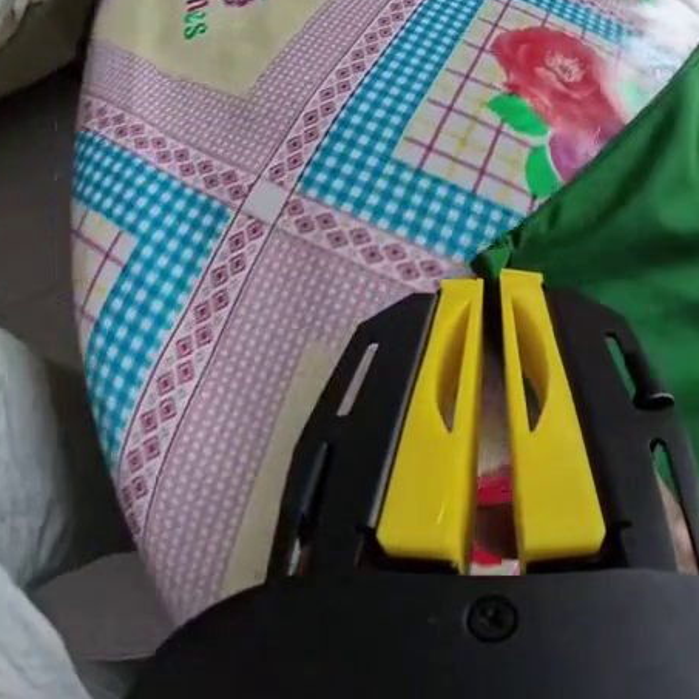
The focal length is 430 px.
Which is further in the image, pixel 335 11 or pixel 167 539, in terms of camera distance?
pixel 335 11

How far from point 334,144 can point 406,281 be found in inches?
4.41

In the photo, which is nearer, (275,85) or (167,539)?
(167,539)

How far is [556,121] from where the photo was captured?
0.273 m

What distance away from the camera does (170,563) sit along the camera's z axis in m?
0.230

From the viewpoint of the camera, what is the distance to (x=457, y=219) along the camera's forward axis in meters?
0.258

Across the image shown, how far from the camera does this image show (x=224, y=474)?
238 millimetres

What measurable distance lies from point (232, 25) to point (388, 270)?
0.909 feet

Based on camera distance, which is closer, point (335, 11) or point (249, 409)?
point (249, 409)

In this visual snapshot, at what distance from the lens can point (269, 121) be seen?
0.292 m

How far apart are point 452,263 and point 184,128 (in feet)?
0.737

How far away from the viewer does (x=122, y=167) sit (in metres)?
0.286

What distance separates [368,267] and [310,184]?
0.071m

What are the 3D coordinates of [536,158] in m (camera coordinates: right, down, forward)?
(0.125, -0.135, 0.265)

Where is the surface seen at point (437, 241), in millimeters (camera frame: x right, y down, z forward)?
(52, -66, 256)

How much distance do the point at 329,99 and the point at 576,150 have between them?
0.189 meters

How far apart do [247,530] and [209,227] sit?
0.175 metres

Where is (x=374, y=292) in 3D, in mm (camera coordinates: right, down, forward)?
(14, -33, 252)

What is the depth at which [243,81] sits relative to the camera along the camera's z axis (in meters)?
0.306

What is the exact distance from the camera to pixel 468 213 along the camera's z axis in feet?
0.847

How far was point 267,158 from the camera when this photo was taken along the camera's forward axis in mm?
285
